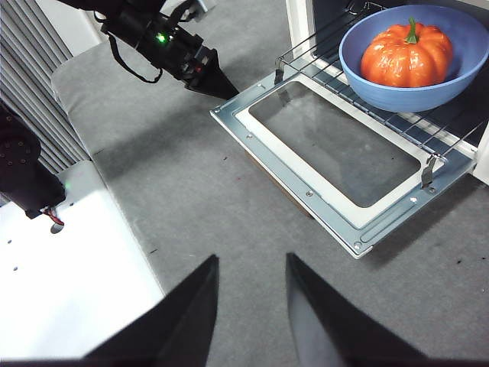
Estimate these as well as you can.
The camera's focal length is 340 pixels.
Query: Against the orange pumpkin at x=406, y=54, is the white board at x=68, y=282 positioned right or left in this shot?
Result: Left.
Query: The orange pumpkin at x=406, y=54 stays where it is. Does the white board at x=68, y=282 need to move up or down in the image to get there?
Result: Up.
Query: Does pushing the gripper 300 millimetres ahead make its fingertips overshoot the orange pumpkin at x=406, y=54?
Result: Yes.
